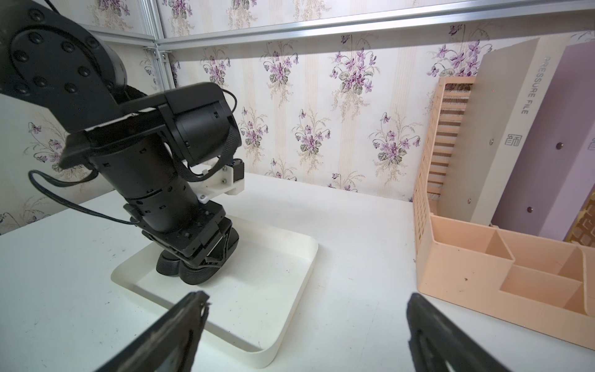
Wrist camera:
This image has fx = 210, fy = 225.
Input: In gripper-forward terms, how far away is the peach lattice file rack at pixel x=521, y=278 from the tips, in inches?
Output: 5.0 inches
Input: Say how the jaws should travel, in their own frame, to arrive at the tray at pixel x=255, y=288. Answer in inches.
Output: left: 2.8 inches, down: 7.4 inches, forward: 6.2 inches
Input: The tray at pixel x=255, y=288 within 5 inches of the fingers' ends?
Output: no
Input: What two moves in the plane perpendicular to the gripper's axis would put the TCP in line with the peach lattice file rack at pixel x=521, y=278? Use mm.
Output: right: 282 millimetres, down: 130 millimetres
